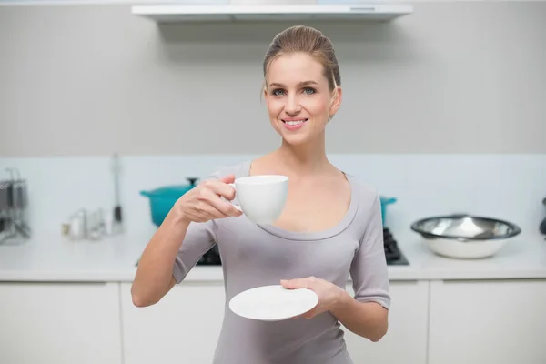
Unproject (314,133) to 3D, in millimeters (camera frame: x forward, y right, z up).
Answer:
(1106, 82, 97)

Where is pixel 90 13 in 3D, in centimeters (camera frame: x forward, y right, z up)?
(240, -79, 73)

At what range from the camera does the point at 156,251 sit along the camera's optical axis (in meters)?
1.03

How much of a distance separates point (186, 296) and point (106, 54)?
1.15 meters

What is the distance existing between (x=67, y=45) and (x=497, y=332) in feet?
6.80

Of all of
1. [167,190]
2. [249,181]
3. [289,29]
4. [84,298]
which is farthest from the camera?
[167,190]

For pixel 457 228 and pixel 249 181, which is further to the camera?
pixel 457 228

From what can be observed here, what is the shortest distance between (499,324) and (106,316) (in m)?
1.38

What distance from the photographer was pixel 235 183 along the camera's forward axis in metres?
0.93

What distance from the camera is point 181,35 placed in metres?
2.40

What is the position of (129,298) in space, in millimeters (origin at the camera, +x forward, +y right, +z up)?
(1917, -495, -404)

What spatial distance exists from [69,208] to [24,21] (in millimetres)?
839

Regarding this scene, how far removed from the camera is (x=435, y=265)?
6.42ft

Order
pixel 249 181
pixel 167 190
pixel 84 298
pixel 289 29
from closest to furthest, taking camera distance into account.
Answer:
pixel 249 181
pixel 289 29
pixel 84 298
pixel 167 190

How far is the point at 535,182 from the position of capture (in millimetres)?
2461

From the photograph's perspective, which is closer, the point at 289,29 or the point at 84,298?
the point at 289,29

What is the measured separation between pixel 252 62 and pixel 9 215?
1246 millimetres

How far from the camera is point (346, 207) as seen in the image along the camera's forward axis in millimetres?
1220

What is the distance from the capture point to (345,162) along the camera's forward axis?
2461 millimetres

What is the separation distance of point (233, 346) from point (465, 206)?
162 cm

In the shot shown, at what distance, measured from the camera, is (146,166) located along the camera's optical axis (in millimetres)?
2479

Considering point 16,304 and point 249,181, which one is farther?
point 16,304

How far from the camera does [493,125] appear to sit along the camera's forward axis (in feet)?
7.98
